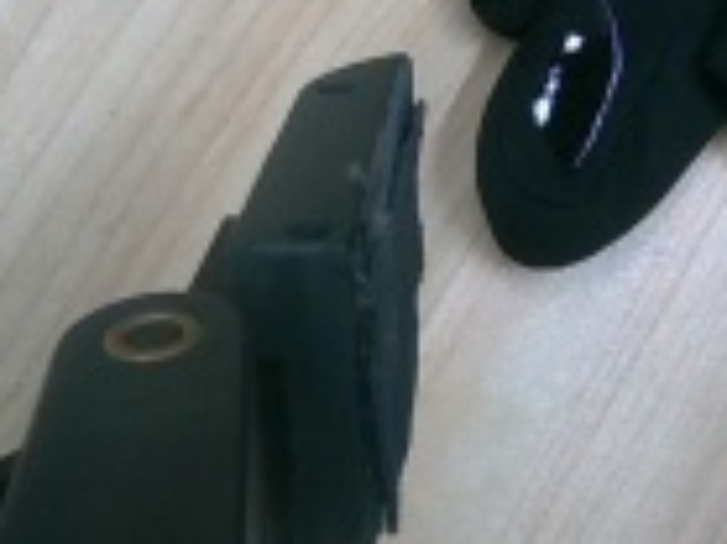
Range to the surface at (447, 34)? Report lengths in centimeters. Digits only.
16.6

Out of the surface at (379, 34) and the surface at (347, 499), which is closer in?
surface at (347, 499)

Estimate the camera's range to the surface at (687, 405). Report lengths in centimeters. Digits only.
16.7

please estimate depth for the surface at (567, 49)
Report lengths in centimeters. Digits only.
15.5

